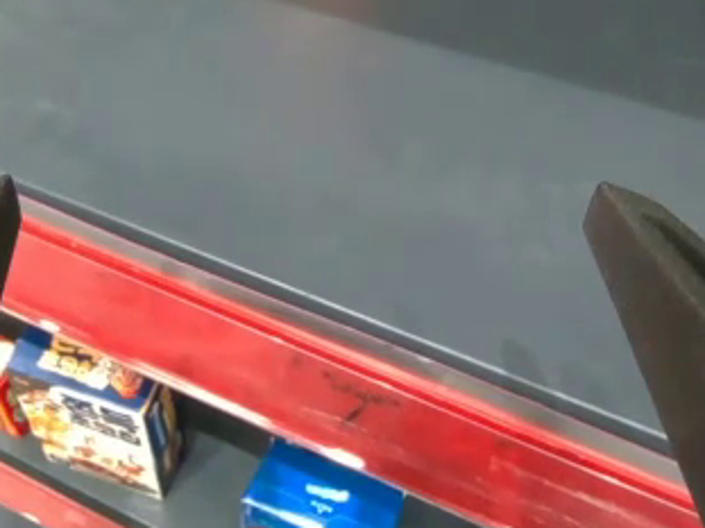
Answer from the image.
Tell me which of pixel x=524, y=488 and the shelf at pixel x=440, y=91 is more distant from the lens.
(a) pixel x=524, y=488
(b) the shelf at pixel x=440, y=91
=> (b)
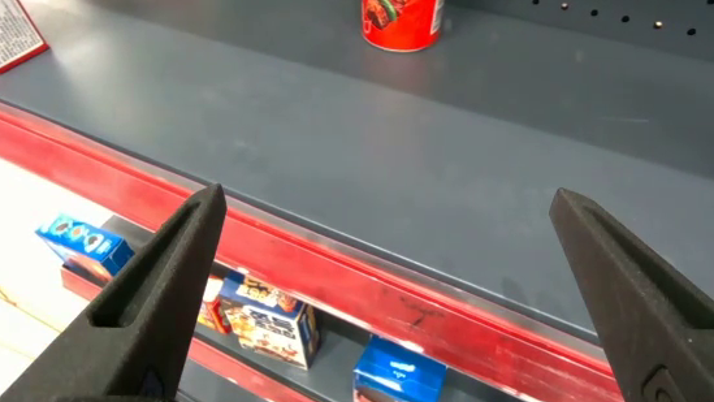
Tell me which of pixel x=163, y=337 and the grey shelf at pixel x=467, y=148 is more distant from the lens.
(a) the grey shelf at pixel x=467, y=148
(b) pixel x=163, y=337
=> (a)
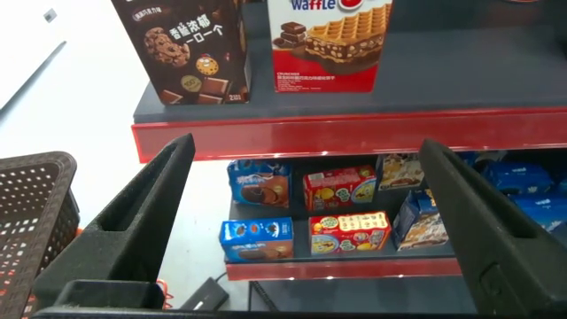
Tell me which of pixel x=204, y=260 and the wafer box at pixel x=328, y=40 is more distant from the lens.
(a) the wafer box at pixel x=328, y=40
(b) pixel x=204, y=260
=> (b)
